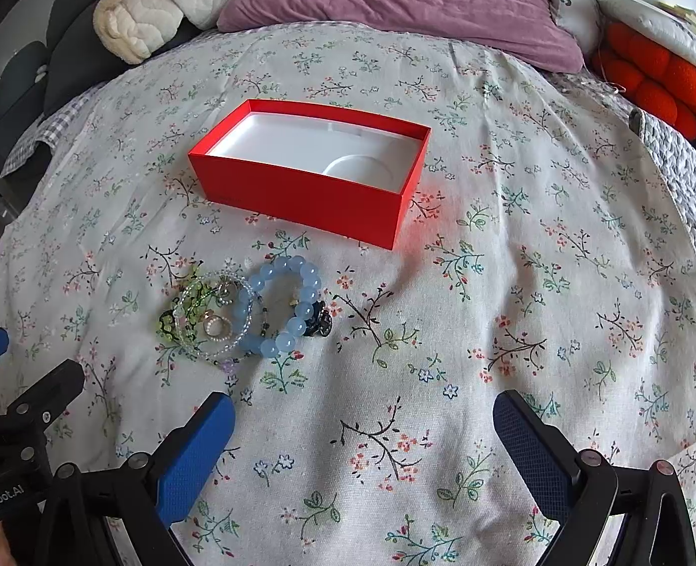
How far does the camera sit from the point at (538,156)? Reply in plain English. The point at (538,156) sits about 28.1 cm away.
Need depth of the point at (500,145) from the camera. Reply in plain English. About 28.7 cm.
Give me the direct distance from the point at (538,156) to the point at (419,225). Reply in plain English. About 19.0 cm, straight-line.
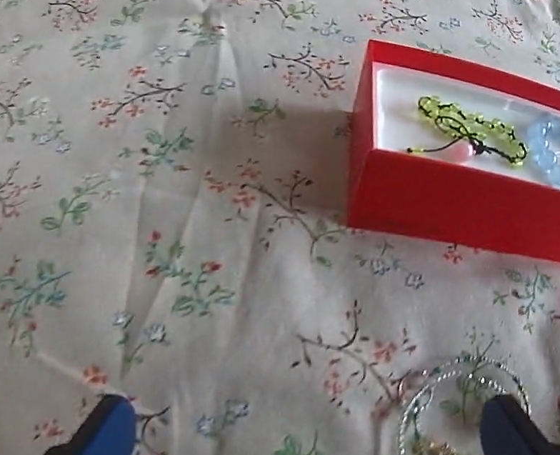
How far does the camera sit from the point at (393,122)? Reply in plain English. The point at (393,122) sits about 21.5 cm away.
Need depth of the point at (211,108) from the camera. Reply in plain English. About 26.1 cm.
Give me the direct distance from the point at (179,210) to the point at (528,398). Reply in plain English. About 19.5 cm, straight-line.
